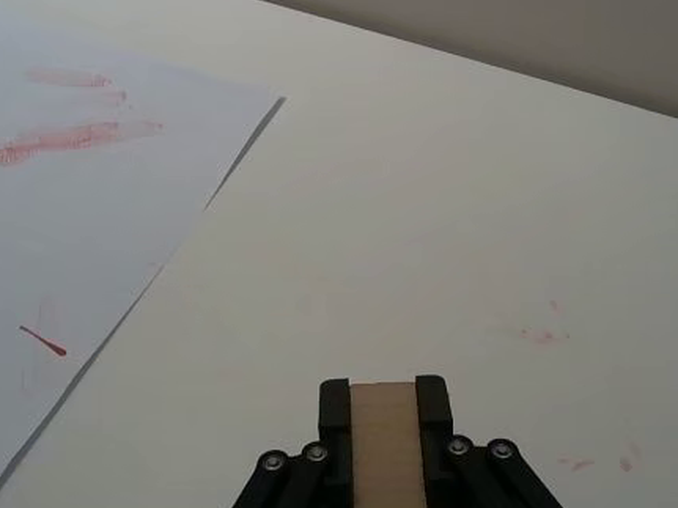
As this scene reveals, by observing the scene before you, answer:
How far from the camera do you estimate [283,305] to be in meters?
0.236

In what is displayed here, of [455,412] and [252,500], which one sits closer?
[252,500]

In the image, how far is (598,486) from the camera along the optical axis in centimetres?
19.8

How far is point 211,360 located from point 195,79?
0.170 meters

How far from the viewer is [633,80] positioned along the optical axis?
0.341m

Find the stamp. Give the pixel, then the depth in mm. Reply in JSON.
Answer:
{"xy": [387, 445], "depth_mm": 151}

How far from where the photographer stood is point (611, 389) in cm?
22.3

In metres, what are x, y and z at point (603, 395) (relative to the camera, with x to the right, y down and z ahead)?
(0.096, 0.051, 0.221)

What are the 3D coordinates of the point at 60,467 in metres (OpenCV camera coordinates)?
(-0.083, 0.064, 0.190)

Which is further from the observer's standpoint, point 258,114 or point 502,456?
point 258,114

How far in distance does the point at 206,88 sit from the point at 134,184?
0.077 meters

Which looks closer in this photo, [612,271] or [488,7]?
[612,271]

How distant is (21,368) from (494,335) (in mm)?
166

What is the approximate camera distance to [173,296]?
235 mm

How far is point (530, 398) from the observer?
21.8 centimetres

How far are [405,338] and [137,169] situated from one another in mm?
141

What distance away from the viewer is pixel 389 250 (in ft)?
0.855

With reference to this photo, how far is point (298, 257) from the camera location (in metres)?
0.253
